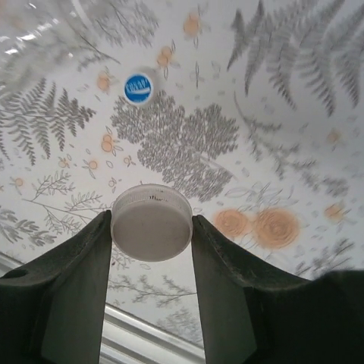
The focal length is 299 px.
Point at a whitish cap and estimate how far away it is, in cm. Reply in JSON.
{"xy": [152, 224], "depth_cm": 13.8}
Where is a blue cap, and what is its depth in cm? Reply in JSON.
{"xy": [139, 87], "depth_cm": 26.5}
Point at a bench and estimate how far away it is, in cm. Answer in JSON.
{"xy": [306, 115], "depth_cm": 25.6}
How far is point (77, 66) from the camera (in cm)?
28.8
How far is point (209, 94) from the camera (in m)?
0.269
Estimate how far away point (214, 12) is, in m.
0.257
